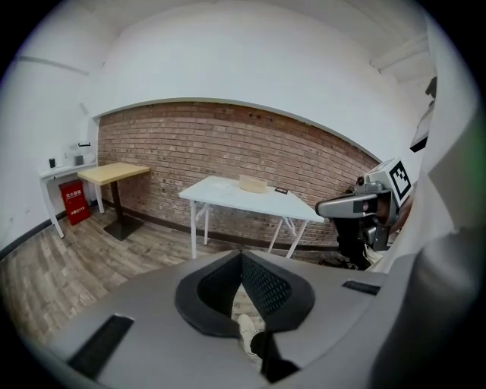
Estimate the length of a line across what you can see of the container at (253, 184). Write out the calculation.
Physical size ≈ 21.0 cm
Opposite edges: (238, 181), (267, 187)
Size in the image = √((267 - 238)² + (187 - 181)²) = 30 px
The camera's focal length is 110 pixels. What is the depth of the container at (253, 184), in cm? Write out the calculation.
Distance from the camera = focal length · physical size / size in the image = 110 · 21.0 / 30 = 77.0 cm
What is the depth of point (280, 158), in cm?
105.5
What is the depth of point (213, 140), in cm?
101.1
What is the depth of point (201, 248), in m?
1.166
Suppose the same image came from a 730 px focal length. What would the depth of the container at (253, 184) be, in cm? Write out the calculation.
Distance from the camera = focal length · physical size / size in the image = 730 · 21.0 / 30 = 511.0 cm
